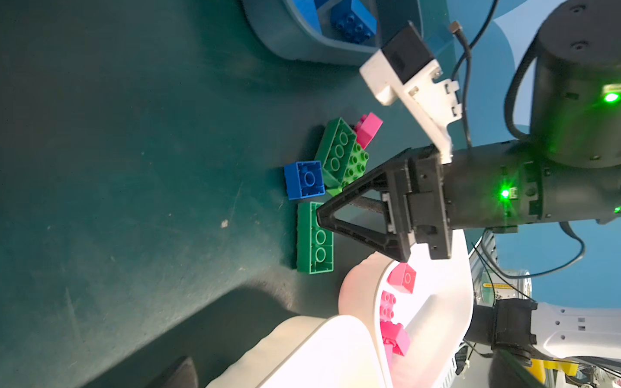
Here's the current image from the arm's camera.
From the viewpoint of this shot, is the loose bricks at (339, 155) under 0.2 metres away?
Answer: Nope.
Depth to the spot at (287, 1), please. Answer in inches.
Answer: 9 inches.
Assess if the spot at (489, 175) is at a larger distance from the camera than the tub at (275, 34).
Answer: Nope.
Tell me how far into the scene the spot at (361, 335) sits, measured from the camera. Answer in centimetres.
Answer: 25 centimetres.
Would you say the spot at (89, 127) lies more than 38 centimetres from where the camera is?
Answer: Nope.
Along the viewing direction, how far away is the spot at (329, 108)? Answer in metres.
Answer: 0.33 metres.
